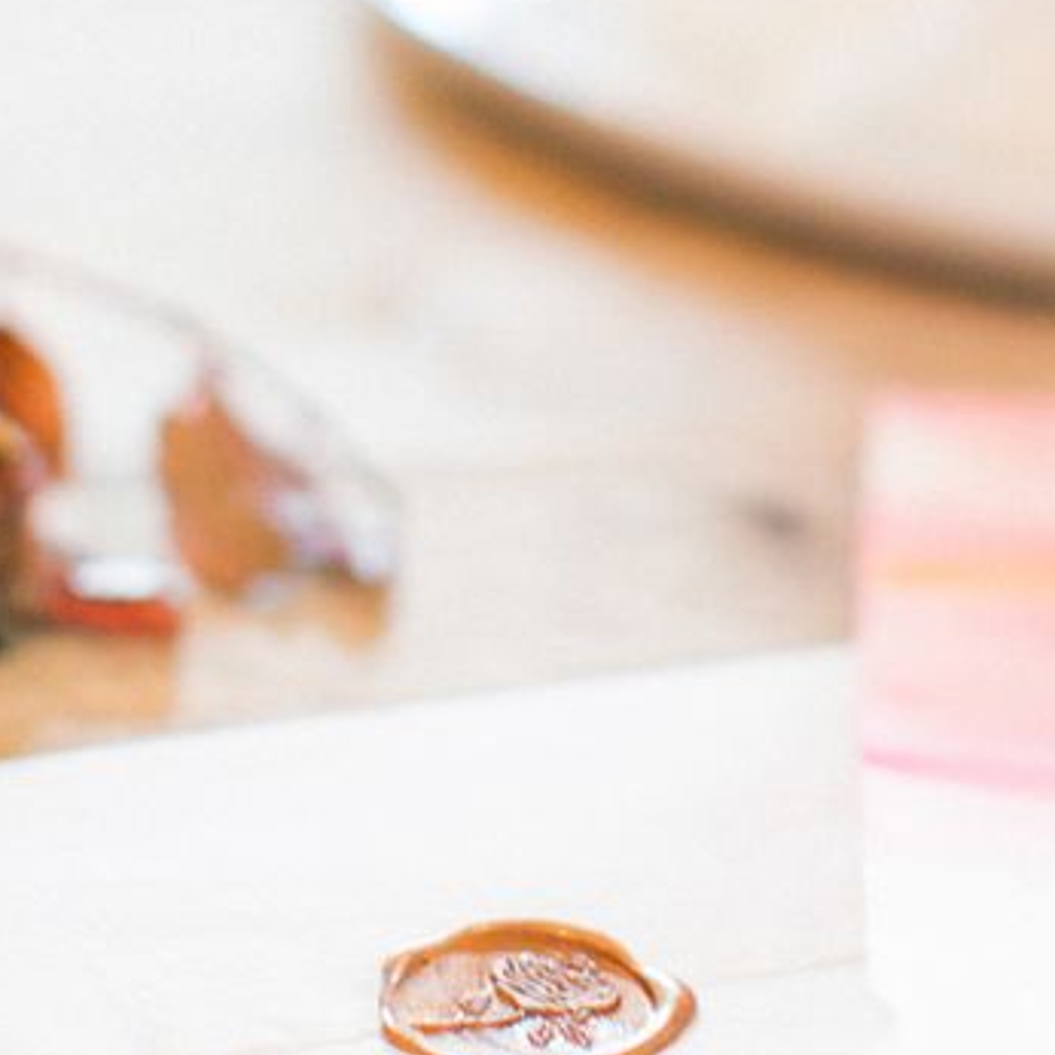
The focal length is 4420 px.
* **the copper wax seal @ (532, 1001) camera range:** 39.9 cm.
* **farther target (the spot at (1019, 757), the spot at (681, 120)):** The spot at (681, 120).
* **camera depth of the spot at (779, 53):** 57.1 cm.
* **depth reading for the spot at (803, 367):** 54.7 cm.
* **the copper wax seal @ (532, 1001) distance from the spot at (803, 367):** 16.1 cm.
